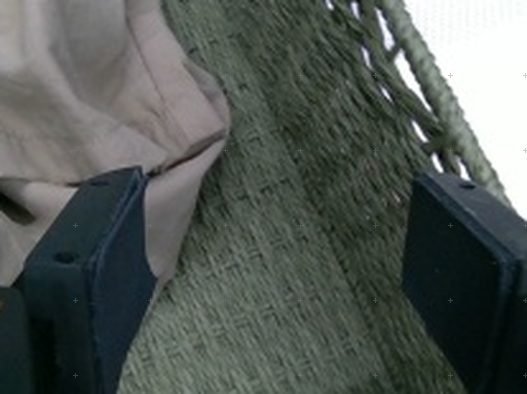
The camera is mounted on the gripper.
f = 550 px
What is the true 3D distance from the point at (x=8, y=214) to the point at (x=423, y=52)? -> Approx. 141 mm
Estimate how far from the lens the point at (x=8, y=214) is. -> Approx. 185 mm
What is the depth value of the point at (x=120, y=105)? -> Approx. 222 mm
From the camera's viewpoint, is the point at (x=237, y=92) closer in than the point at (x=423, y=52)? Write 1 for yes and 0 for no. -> 0
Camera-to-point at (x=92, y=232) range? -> Approx. 84 mm
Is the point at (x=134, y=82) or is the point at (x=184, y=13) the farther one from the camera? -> The point at (x=184, y=13)
